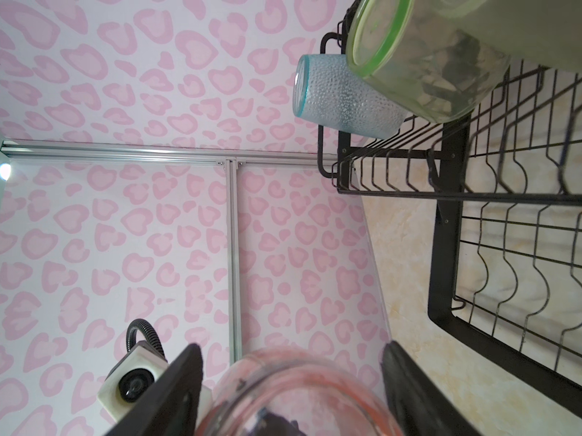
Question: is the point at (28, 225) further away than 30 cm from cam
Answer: Yes

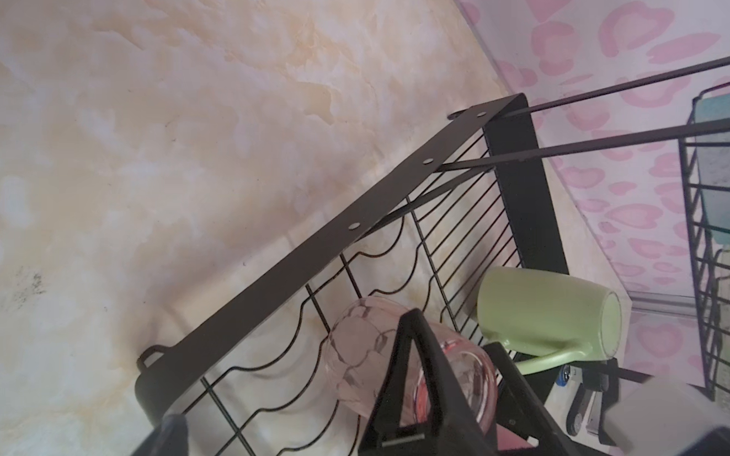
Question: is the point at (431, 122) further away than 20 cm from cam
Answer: Yes

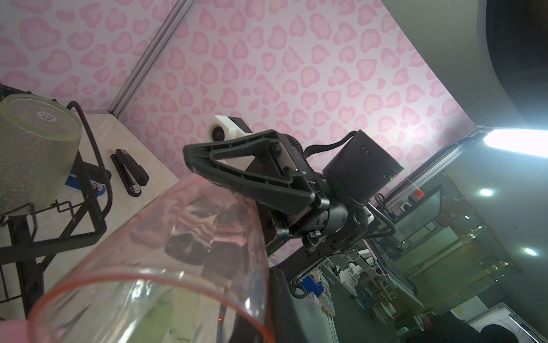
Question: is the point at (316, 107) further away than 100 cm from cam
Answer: No

